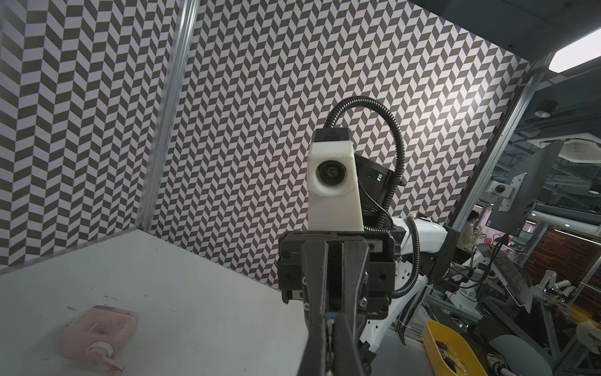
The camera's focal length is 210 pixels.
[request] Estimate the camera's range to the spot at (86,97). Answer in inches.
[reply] 19
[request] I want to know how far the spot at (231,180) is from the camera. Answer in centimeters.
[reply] 73
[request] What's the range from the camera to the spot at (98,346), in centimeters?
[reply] 35
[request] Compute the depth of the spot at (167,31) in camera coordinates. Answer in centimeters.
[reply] 59
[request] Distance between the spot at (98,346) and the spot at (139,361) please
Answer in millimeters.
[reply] 74
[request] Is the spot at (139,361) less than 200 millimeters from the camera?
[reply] No.
